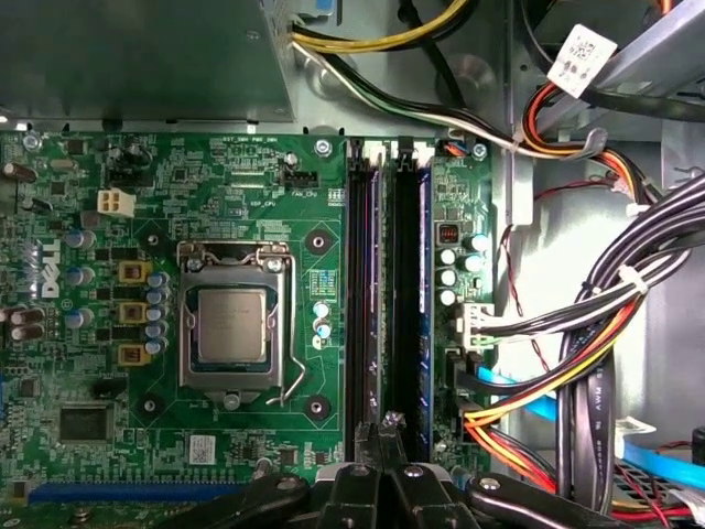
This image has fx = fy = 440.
Checking: how far is the surface at (185, 440) from my camera right now (inches)? Answer in a sentence. Answer: The camera is separated from the surface at (185, 440) by 7.7 inches.
Checking: how far is the surface at (197, 498) from my camera right now (inches)? Answer in a sentence. Answer: The camera is separated from the surface at (197, 498) by 7.3 inches.
Checking: how far is the surface at (413, 89) from my camera right now (inches)? Answer in a sentence. Answer: The camera is separated from the surface at (413, 89) by 8.4 inches.
